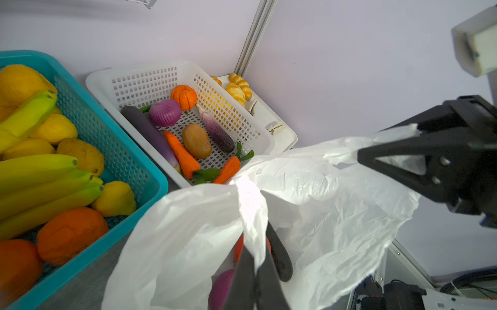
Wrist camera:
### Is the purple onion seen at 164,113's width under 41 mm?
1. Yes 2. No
2.

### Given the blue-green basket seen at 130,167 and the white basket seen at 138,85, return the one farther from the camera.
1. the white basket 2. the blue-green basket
1.

